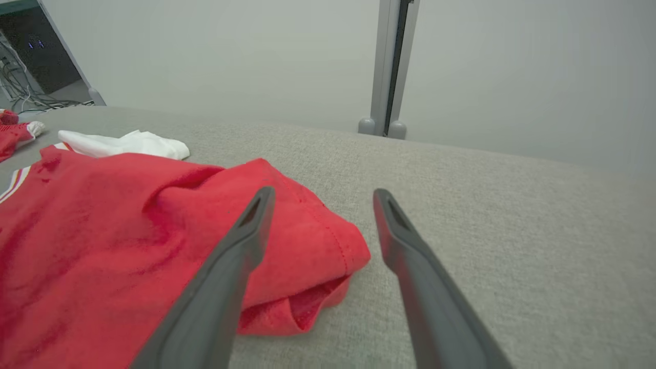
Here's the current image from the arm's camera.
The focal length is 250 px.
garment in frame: true
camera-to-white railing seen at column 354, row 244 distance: no white railing in this image
